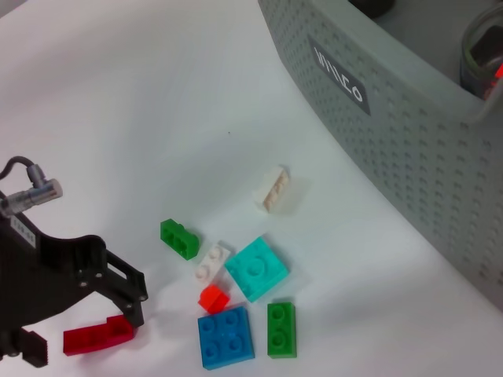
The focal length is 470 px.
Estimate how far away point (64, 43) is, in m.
0.53
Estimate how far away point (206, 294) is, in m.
0.31
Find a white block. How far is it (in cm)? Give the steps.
Pixel: (275, 182)
Edges: (258, 207), (283, 169)
Size in pixels = √((283 - 258)² + (207 - 169)²) = 45 px
Actual size ≈ 3.3 cm
Depth = focal length × actual size / size in pixels = 470 × 3.3 / 45 = 34.5 cm
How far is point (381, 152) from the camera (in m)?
0.26
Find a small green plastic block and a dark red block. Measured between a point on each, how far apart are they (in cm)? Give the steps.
Small green plastic block: at (182, 241), depth ≈ 34.3 cm
Dark red block: at (95, 338), depth ≈ 32.3 cm
Offset across the image ≈ 8.3 cm
Depth offset = 34.3 - 32.3 = 2.0 cm
Straight-line distance = √(offset across the image² + depth offset²) = √(8.3² + 2.0²) = 8.5 cm
